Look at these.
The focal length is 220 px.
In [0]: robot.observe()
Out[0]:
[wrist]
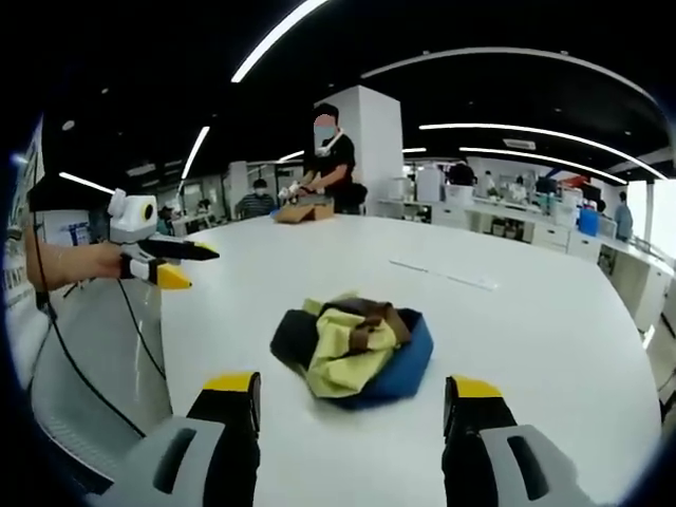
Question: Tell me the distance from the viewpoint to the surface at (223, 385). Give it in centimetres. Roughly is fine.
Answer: Approx. 8 centimetres.

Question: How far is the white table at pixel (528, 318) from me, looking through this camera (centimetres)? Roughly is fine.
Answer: Approx. 29 centimetres.

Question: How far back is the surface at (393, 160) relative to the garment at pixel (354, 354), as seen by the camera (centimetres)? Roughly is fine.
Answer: Approx. 302 centimetres.

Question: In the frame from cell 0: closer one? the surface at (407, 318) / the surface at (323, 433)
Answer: The surface at (323, 433).

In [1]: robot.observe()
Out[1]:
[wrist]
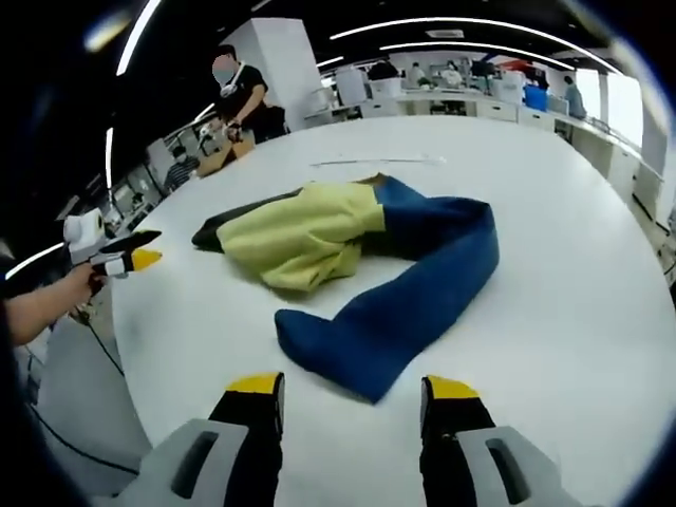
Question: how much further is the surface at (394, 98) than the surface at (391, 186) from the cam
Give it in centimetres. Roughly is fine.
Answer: Approx. 141 centimetres.

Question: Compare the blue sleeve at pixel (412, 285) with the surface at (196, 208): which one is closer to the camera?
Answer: The blue sleeve at pixel (412, 285).

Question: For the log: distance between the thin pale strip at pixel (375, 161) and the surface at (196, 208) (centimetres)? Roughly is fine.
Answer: Approx. 54 centimetres.

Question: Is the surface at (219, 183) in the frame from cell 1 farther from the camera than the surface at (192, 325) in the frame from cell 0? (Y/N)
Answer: Y.

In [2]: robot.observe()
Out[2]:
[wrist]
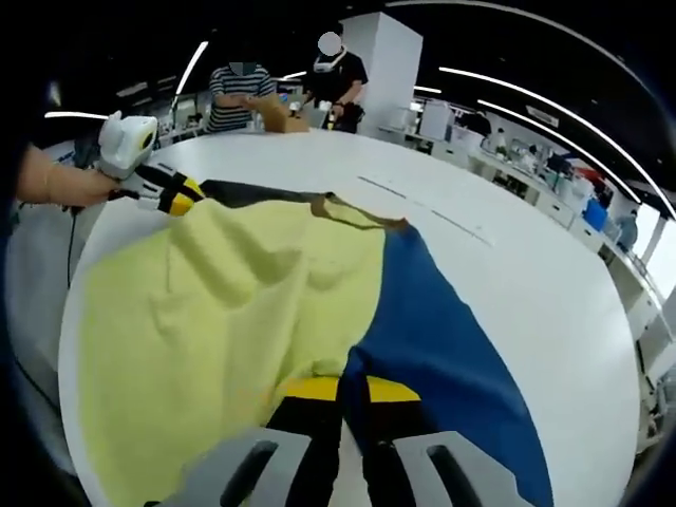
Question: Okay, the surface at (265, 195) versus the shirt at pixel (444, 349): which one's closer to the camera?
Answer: The shirt at pixel (444, 349).

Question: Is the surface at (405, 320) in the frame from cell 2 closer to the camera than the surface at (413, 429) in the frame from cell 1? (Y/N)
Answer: N.

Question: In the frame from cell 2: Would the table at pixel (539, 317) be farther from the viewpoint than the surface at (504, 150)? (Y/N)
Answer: N.

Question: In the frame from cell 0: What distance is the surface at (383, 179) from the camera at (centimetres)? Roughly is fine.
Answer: Approx. 312 centimetres.

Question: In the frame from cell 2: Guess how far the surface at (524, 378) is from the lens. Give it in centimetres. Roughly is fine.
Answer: Approx. 13 centimetres.

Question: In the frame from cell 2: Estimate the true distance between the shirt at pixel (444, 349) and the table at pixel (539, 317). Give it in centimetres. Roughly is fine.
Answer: Approx. 16 centimetres.

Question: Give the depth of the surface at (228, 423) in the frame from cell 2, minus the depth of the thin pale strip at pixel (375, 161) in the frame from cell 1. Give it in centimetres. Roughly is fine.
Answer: -29 centimetres.

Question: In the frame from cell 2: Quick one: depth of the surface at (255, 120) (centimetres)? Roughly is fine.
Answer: Approx. 113 centimetres.

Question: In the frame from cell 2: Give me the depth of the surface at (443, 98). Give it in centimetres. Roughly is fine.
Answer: Approx. 422 centimetres.

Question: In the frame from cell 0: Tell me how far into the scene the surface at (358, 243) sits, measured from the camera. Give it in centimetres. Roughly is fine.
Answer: Approx. 76 centimetres.

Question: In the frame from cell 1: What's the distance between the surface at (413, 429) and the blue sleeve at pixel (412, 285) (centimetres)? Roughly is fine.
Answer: Approx. 9 centimetres.

